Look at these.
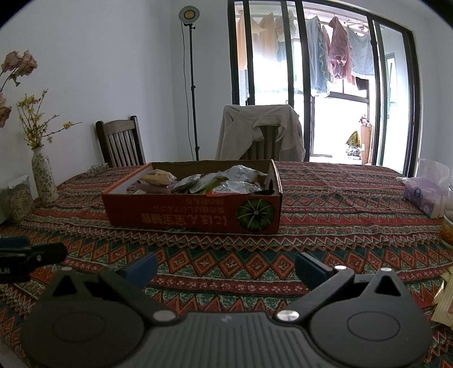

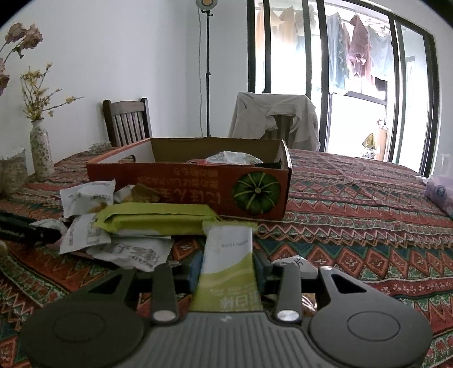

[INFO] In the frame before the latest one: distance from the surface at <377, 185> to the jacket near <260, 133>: 0.84 m
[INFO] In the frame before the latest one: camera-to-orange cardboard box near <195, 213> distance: 0.34 m
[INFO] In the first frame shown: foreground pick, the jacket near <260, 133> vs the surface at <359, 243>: the surface at <359, 243>
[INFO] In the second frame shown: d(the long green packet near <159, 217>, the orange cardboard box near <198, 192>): 0.08 m
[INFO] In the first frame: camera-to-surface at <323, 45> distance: 1.90 m
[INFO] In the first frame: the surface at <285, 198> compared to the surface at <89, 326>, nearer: the surface at <89, 326>
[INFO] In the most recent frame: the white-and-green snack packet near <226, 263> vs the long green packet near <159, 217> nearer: the white-and-green snack packet
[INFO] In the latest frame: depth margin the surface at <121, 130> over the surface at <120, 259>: 0.78 m
